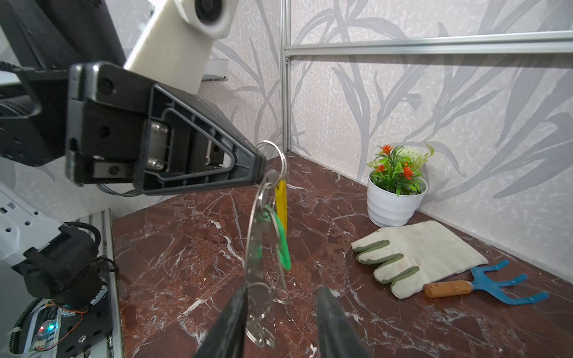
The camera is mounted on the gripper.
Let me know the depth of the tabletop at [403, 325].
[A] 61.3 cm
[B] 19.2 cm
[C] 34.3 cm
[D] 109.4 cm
C

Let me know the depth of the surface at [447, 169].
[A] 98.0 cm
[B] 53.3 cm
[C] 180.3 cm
B

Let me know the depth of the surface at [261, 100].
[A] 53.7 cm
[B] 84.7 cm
B

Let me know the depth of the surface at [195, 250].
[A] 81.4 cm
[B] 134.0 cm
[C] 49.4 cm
C

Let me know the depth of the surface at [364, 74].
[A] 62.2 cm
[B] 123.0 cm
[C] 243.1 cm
A

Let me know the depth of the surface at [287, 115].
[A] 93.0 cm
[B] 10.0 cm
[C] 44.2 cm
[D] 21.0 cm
A

